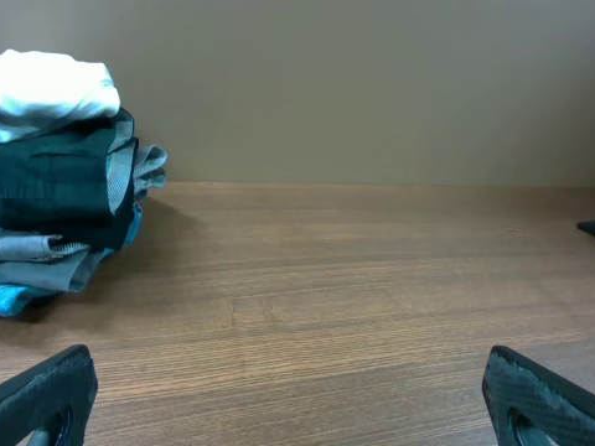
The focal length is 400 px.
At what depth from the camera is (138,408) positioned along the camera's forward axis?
10.66 inches

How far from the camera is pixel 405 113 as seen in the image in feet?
2.137

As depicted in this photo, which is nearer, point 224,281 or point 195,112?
point 224,281

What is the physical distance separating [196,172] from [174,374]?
36.2cm

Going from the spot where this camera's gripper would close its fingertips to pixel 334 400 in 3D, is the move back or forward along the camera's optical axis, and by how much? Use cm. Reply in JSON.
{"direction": "forward", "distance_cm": 20.6}

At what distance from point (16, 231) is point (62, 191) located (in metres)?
0.045

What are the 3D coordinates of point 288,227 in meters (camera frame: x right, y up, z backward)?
(-0.012, -0.006, -0.524)

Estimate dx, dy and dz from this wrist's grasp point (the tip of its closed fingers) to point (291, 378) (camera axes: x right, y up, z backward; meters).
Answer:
(-0.003, -0.088, -0.218)

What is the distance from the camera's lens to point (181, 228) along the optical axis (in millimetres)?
482

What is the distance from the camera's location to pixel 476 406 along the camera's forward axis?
1.034 feet

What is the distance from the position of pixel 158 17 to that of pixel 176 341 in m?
0.388

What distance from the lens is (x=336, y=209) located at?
23.23 inches

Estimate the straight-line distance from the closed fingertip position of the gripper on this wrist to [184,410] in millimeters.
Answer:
218

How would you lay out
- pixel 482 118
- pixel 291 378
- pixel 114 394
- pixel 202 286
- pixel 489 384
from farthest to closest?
pixel 482 118
pixel 202 286
pixel 291 378
pixel 114 394
pixel 489 384

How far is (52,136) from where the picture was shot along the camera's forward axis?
32.7cm

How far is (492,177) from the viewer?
779 millimetres

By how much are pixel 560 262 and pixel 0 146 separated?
64.7 cm

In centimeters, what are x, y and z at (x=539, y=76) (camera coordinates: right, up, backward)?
(41.4, 25.1, -68.6)

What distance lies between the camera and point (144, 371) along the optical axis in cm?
29.8

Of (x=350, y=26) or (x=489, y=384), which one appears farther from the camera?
(x=350, y=26)

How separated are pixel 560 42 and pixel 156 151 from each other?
0.668 metres

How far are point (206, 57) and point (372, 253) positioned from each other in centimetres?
33.2

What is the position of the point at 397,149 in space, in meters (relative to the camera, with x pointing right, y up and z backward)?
(0.168, 0.125, -0.682)

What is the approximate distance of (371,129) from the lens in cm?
64.8

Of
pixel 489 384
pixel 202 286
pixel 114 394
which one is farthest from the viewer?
pixel 202 286

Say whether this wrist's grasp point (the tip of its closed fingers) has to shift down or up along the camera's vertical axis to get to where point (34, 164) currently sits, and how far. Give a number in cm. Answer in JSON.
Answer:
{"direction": "up", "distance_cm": 7.7}
